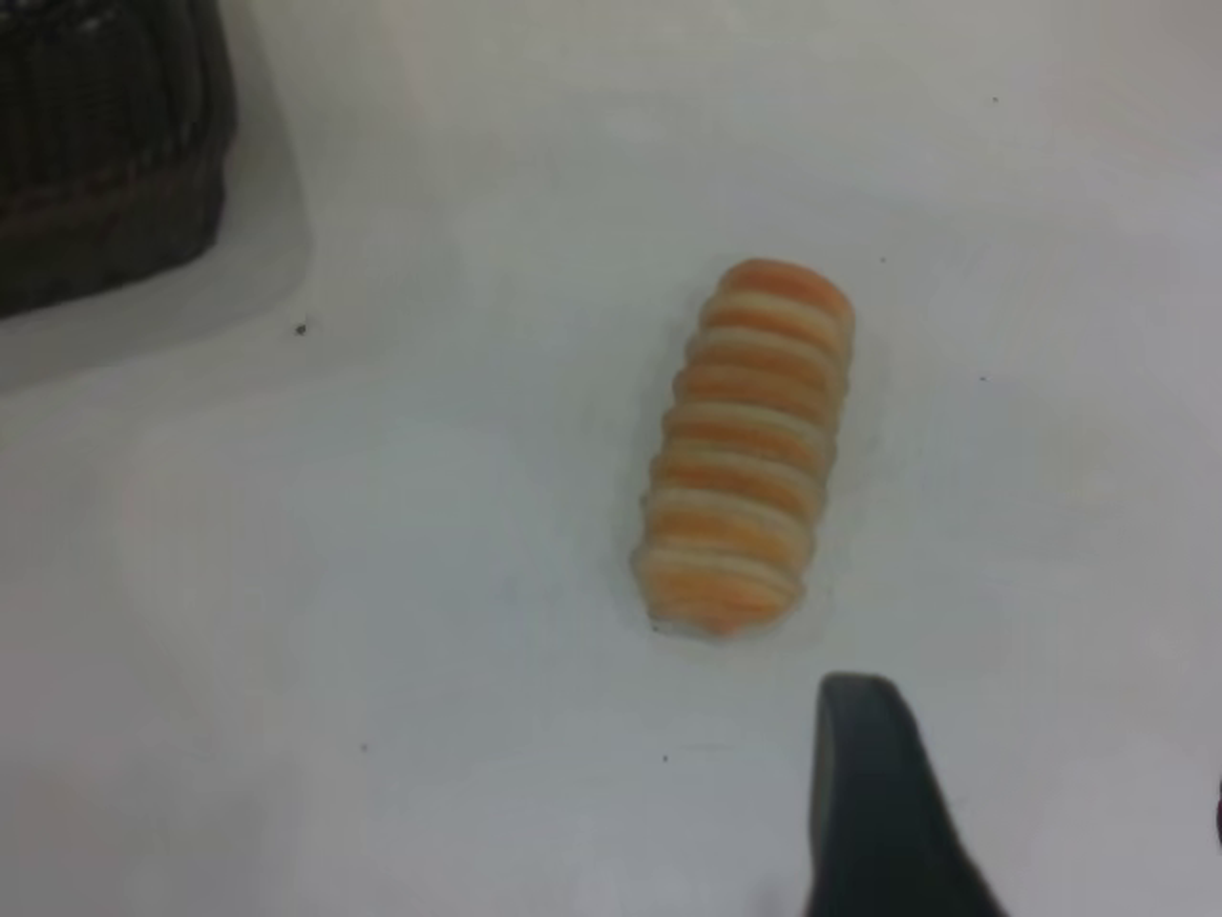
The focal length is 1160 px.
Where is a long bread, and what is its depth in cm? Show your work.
Location: (743, 449)
Opposite edges: (708, 633), (782, 262)
Apparent size = sqrt((782 - 708)^2 + (633 - 262)^2) = 378 px
Actual size: about 14.3 cm
Depth = focal length * actual size / apparent size = 1160 * 14.3 / 378 = 43.9 cm
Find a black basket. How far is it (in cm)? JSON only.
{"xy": [105, 144], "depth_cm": 45.5}
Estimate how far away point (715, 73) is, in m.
0.520
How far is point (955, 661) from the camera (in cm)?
41.8
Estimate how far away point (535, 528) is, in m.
0.441
